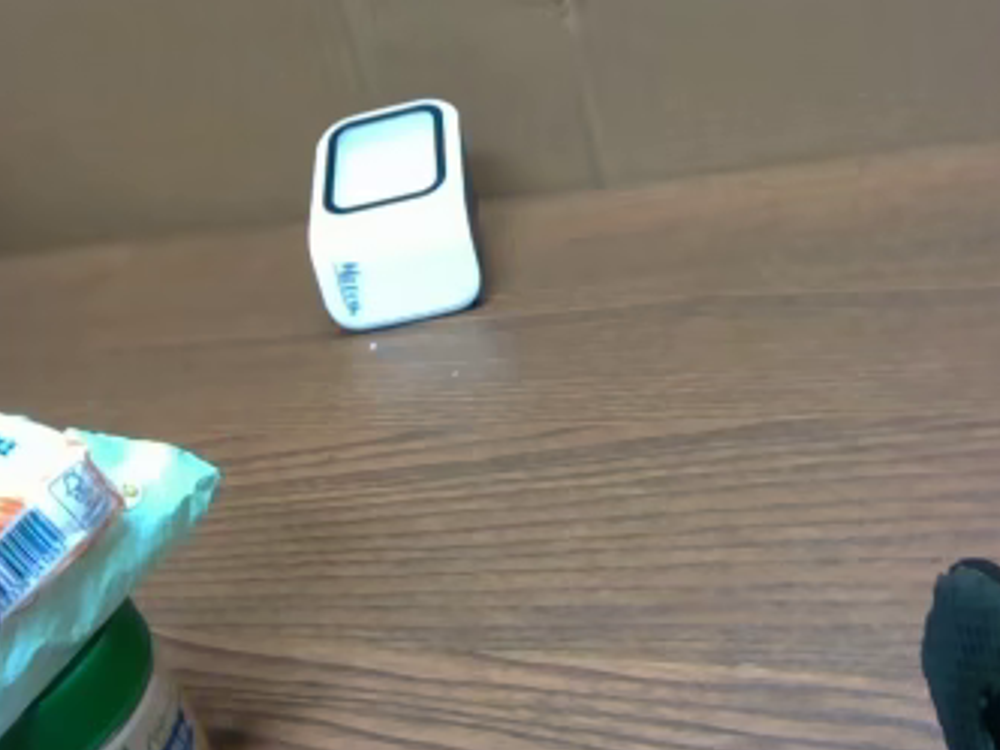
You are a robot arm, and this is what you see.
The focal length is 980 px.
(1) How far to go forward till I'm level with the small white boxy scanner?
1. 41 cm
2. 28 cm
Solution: 1.
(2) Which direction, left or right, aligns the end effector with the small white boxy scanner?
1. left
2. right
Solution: 1.
